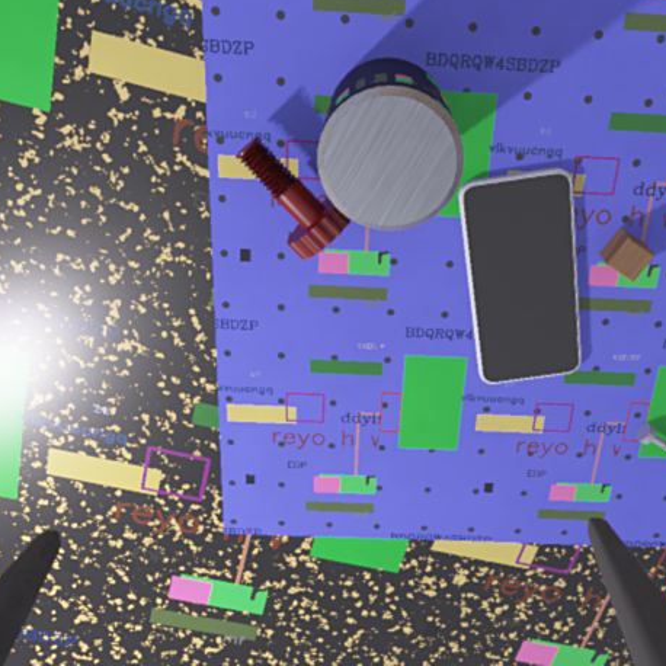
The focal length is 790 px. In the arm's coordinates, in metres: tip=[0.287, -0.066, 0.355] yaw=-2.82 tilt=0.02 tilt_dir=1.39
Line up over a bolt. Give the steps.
Bolt: at (295, 201)
Spot straight below the gripper: (355, 175)
Offset right in the image: about -0.039 m
Offset up in the image: about -0.038 m
Image right, in the arm's axes = (cos(yaw), sin(yaw)) = (cos(-2.82), sin(-2.82)) = (-0.949, -0.316)
Image up, in the arm's axes = (-sin(yaw), cos(yaw)) = (0.316, -0.949)
Move = offset right * image right + offset up * image up = -0.039 * (-0.949, -0.316) + (-0.038) * (0.316, -0.949) = (0.025, 0.048) m
New position = tip + move = (0.287, -0.066) + (0.025, 0.048) = (0.312, -0.018) m
Length of the move = sqrt(0.025^2 + 0.048^2) = 0.054 m
Lined up before moving (within 0.02 m)? 0.054 >= 0.02, so no
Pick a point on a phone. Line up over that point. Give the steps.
Phone: at (522, 274)
Spot straight below the gripper: (355, 175)
Offset right in the image: about 0.108 m
Offset up in the image: about -0.097 m
Image right, in the arm's axes = (cos(yaw), sin(yaw)) = (cos(-2.82), sin(-2.82)) = (-0.949, -0.316)
Image up, in the arm's axes = (-sin(yaw), cos(yaw)) = (0.316, -0.949)
Move = offset right * image right + offset up * image up = 0.108 * (-0.949, -0.316) + (-0.097) * (0.316, -0.949) = (-0.133, 0.058) m
New position = tip + move = (0.287, -0.066) + (-0.133, 0.058) = (0.154, -0.008) m
Length of the move = sqrt((-0.133)^2 + 0.058^2) = 0.145 m
Lined up before moving (within 0.02 m)? 0.145 >= 0.02, so no
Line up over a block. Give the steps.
Block: at (627, 255)
Spot straight below the gripper: (355, 175)
Offset right in the image: about 0.173 m
Offset up in the image: about -0.079 m
Image right, in the arm's axes = (cos(yaw), sin(yaw)) = (cos(-2.82), sin(-2.82)) = (-0.949, -0.316)
Image up, in the arm's axes = (-sin(yaw), cos(yaw)) = (0.316, -0.949)
Move = offset right * image right + offset up * image up = 0.173 * (-0.949, -0.316) + (-0.079) * (0.316, -0.949) = (-0.189, 0.020) m
New position = tip + move = (0.287, -0.066) + (-0.189, 0.020) = (0.098, -0.046) m
Length of the move = sqrt((-0.189)^2 + 0.020^2) = 0.190 m
Lined up before moving (within 0.02 m)? 0.190 >= 0.02, so no
